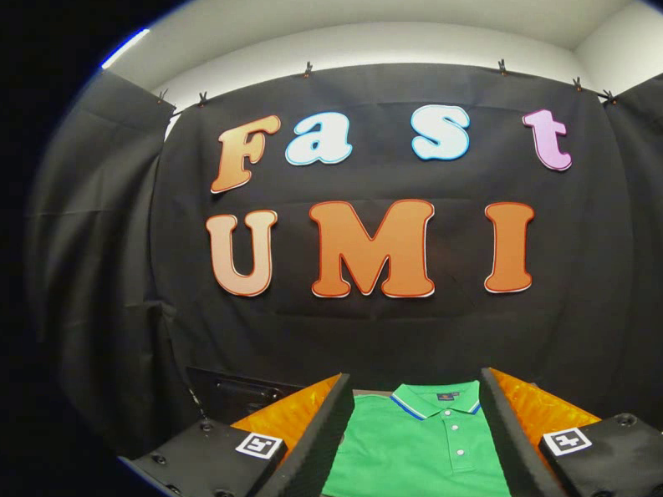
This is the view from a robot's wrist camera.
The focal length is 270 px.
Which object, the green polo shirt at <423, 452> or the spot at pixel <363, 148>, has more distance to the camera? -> The spot at pixel <363, 148>
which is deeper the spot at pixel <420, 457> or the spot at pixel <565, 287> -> The spot at pixel <565, 287>
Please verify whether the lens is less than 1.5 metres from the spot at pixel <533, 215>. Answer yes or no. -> Yes
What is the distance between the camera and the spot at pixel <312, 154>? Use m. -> 0.831 metres
